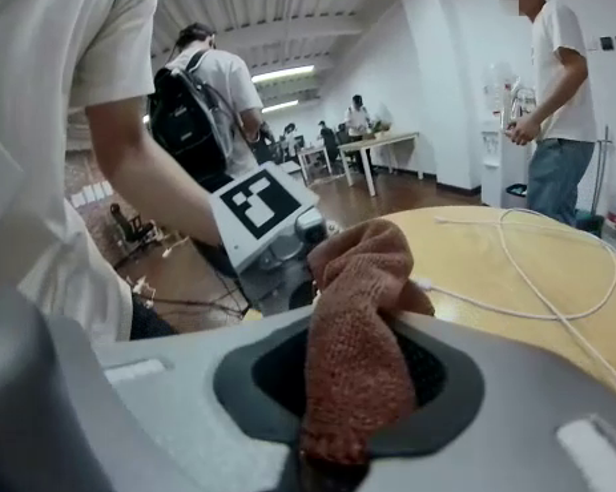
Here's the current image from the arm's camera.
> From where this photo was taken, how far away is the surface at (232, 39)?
Depth: 6.6 feet.
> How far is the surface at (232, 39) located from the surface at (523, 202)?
They're about 13.2 feet apart.
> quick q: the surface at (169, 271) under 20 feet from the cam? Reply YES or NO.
YES.
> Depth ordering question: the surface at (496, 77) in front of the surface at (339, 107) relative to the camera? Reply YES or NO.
YES.
